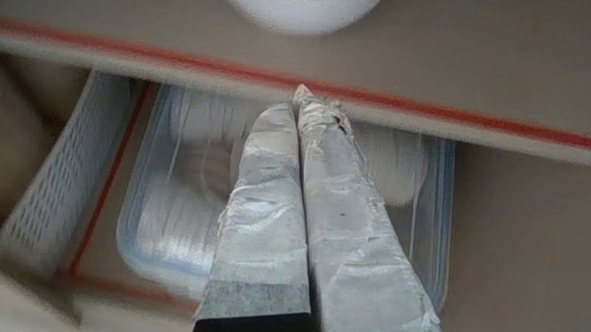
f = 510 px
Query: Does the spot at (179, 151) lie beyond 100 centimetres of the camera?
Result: no
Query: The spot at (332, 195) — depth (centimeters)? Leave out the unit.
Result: 9.8
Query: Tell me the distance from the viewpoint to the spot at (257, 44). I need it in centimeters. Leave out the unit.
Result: 33.4
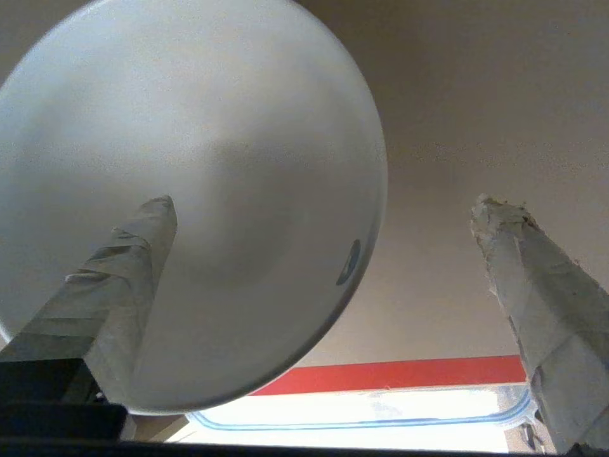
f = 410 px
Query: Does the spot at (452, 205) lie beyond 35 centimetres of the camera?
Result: no
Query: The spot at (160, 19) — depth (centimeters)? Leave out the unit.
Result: 13.4
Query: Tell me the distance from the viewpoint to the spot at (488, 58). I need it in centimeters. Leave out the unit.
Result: 17.3
